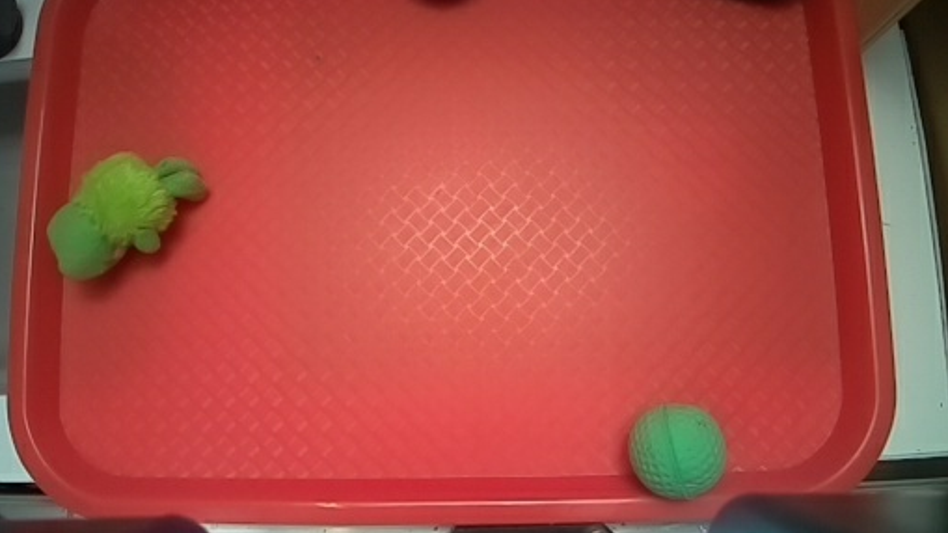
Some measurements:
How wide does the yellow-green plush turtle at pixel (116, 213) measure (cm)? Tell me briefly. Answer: Close to 4.9 cm.
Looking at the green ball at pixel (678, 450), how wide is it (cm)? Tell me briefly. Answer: About 4.0 cm.
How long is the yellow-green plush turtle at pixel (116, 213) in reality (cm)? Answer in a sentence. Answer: It's about 7.6 cm long.
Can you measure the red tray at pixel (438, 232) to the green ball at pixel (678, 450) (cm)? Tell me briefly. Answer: Approximately 15.0 cm.
